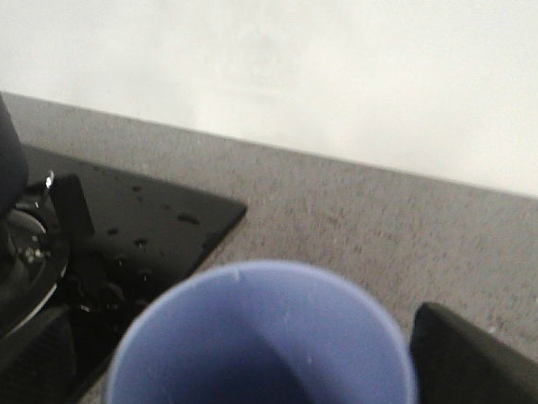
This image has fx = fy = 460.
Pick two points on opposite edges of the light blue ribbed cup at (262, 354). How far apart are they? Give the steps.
Real span ≈ 7.5 cm
Endpoints: (116, 354), (407, 354)
Span in pixels = 407 − 116 = 291 px
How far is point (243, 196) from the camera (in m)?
0.378
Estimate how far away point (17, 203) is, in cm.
27.3
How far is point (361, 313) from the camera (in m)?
0.128
